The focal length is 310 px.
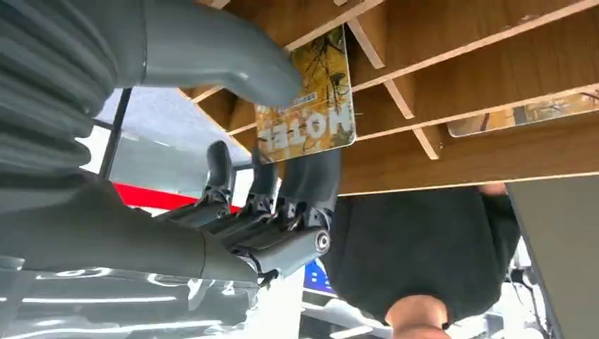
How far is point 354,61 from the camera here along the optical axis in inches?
4.56

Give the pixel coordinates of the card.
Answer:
(305, 95)
